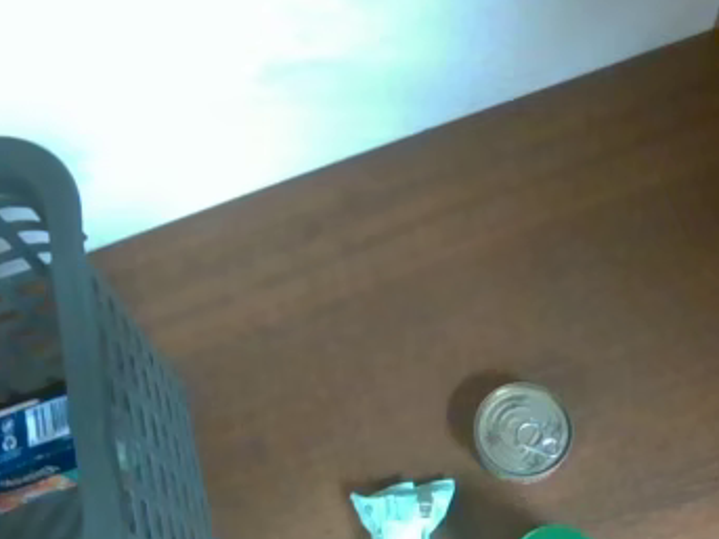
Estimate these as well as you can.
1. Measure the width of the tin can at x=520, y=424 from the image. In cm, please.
7.4 cm.
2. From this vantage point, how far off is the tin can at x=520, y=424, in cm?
53.0 cm.
